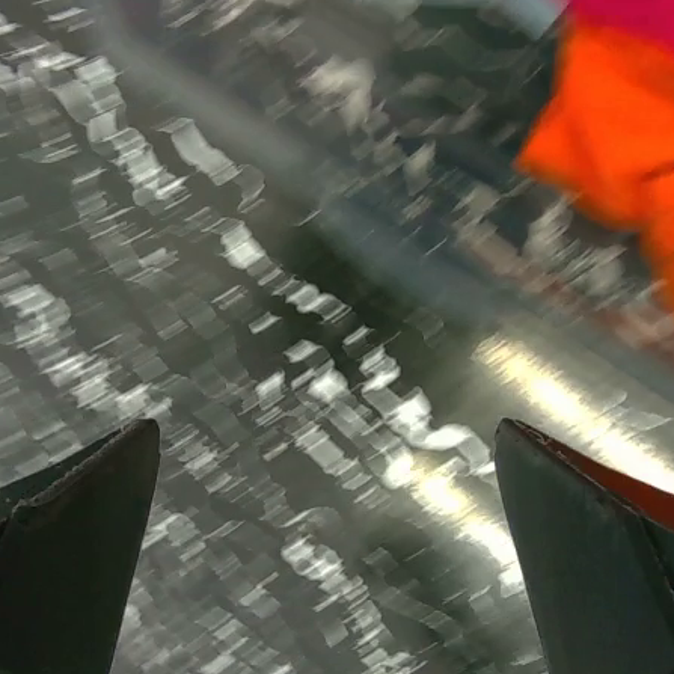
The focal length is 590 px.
Operator: In gripper-forward terms, how far away is the cloth at [624, 137] from the tips?
Robot: 143 mm
Operator: Relative to my gripper, is the cloth at [624, 137] on the left or the right?
Robot: Right
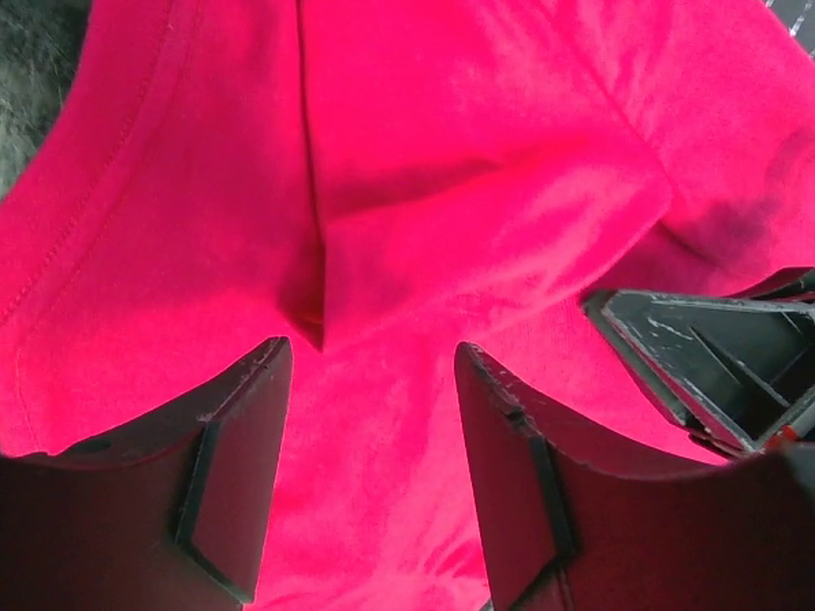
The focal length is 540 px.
Operator: In gripper-forward terms, how far away is the cloth at [382, 160] from the tips?
Robot: 60 mm
